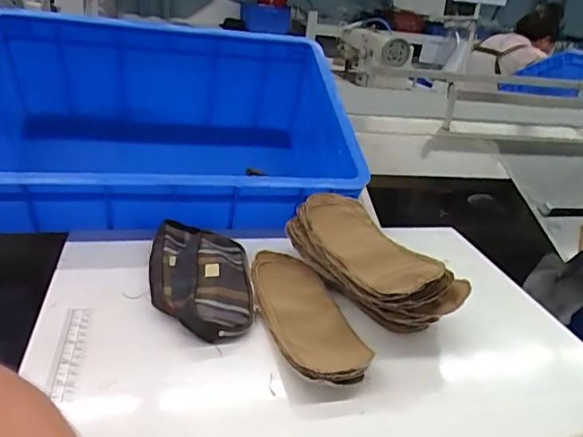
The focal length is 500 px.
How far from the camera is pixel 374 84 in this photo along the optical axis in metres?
1.529

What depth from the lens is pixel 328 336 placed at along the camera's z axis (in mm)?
463

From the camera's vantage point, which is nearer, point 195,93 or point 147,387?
point 147,387

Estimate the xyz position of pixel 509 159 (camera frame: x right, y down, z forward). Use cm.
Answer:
(46.5, -12.5, 106.8)

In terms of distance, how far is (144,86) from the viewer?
0.868 metres

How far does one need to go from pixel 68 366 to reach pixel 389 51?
167.6 centimetres

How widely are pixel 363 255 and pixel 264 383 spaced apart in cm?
17.6

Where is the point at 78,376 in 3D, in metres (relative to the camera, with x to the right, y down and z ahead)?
(-0.175, 0.130, 0.411)

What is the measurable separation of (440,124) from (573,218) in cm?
32.8

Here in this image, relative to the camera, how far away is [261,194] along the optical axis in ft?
2.122

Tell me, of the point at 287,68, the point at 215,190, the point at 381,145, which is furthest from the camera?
the point at 381,145

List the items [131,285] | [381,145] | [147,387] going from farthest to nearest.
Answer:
1. [381,145]
2. [131,285]
3. [147,387]

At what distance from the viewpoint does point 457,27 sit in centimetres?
198.0

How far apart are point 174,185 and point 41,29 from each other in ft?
1.249

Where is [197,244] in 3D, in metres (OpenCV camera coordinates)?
(-0.108, 0.030, 0.576)

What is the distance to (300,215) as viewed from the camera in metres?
0.571

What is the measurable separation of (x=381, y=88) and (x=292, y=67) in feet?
2.570

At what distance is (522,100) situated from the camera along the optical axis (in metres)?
1.244

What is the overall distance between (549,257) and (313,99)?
838 millimetres

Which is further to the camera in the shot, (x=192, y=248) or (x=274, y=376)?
(x=192, y=248)

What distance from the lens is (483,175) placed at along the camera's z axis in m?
1.053

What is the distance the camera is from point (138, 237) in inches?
24.39

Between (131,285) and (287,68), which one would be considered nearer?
(131,285)
